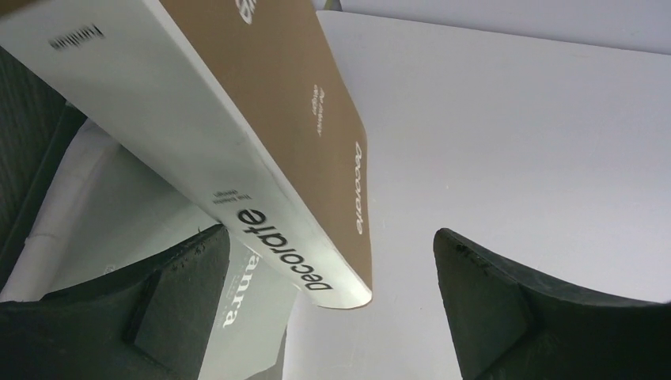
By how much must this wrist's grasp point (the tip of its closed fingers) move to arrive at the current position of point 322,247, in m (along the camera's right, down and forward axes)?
(-0.003, 0.008, 0.010)

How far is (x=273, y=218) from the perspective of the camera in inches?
5.34

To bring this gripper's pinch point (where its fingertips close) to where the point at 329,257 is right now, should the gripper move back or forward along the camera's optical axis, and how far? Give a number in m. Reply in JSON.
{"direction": "forward", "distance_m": 0.019}

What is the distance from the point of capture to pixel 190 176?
0.381 feet

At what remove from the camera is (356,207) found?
0.230m

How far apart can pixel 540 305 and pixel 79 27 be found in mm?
115

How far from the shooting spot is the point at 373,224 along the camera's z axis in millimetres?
360

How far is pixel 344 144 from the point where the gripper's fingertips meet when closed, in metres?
0.092

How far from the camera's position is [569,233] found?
0.293 metres

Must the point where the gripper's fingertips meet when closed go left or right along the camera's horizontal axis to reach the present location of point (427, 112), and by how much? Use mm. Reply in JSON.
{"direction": "right", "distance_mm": 85}

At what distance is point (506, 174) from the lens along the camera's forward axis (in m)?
0.297

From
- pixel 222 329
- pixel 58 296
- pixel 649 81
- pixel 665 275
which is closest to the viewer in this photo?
pixel 58 296

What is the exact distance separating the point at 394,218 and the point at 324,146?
189 millimetres

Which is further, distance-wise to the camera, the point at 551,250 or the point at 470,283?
the point at 551,250

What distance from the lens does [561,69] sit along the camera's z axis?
10.16 inches

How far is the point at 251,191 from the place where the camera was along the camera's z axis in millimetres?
122

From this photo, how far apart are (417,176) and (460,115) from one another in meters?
0.067

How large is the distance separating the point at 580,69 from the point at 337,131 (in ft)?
0.639

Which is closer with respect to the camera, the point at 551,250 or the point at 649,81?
the point at 649,81

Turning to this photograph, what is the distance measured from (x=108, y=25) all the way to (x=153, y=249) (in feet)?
0.318

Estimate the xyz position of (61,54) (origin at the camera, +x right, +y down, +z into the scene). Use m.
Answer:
(-0.064, -0.032, 0.079)

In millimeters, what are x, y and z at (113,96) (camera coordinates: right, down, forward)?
(-58, -25, 89)

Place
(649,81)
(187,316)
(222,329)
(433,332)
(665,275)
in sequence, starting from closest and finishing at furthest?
(187,316), (222,329), (649,81), (665,275), (433,332)

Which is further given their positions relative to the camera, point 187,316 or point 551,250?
point 551,250

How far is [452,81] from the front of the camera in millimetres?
289

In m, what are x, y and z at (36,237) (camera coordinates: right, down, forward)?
(-0.093, 0.014, 0.105)

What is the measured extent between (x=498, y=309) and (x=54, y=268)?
5.31 inches
